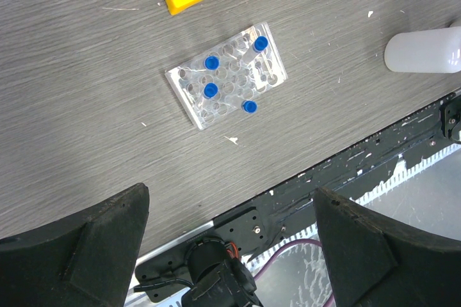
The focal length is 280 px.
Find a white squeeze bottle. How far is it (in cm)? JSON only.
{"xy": [439, 50], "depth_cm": 36.2}
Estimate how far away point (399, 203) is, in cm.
55.9
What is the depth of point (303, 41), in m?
0.385
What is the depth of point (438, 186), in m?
0.593
